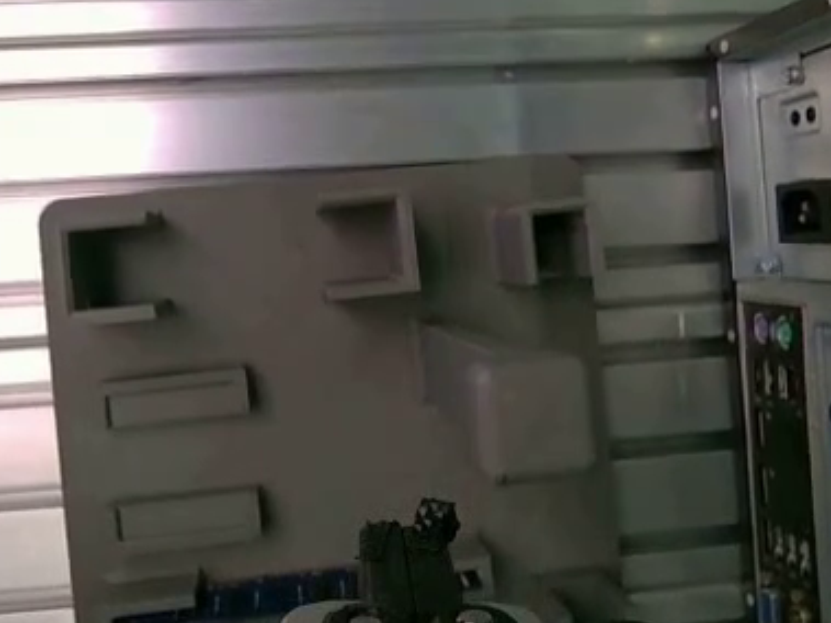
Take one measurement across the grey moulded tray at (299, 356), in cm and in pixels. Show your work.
Physical size ≈ 15.3 cm
Edges: (307, 177), (346, 565)
Size in the image = sqrt((346 - 307)^2 + (565 - 177)^2) = 390 px
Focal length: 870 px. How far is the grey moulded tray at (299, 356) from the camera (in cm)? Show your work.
Distance from the camera = focal length * physical size / size in the image = 870 * 15.3 / 390 = 34.1 cm
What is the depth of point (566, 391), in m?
0.210
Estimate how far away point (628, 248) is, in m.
0.364
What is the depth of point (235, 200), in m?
0.343
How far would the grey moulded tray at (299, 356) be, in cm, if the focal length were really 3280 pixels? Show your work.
Distance from the camera = focal length * physical size / size in the image = 3280 * 15.3 / 390 = 128.7 cm
